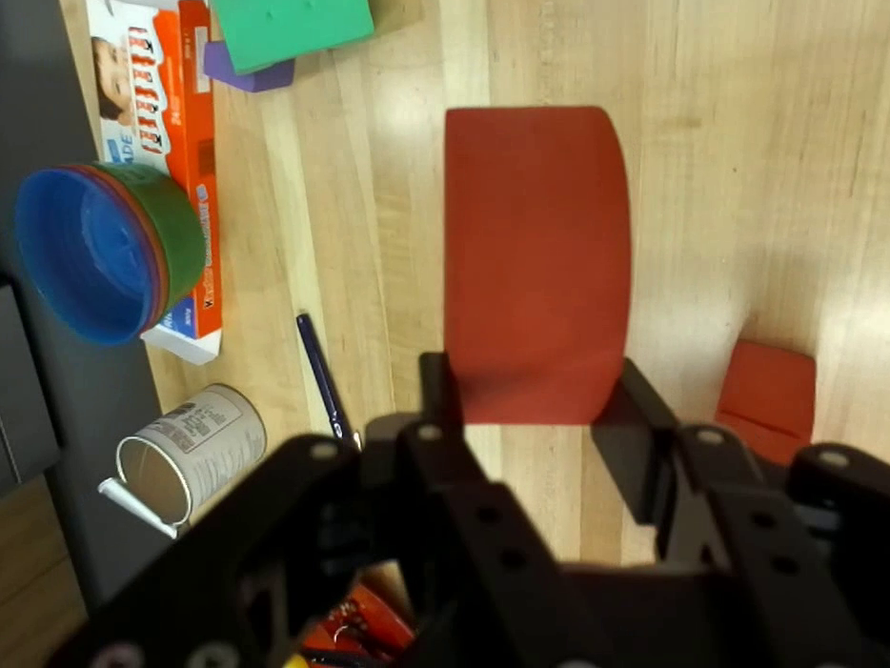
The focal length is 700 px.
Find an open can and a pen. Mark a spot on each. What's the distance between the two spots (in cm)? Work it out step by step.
Open can: at (205, 450), depth ~ 52.0 cm
Pen: at (321, 372), depth ~ 49.9 cm
Gap across the image ~ 10.7 cm
Depth gap = 52.0 - 49.9 = 2.1 cm
Total distance = sqrt(gap across the image**2 + depth gap**2) = sqrt(10.7**2 + 2.1**2) = 10.9 cm
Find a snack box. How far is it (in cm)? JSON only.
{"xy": [175, 145], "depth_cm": 45.7}
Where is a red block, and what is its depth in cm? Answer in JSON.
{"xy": [537, 258], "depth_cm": 14.5}
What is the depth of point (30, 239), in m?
0.472
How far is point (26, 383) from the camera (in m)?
2.628
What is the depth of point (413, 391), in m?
0.473
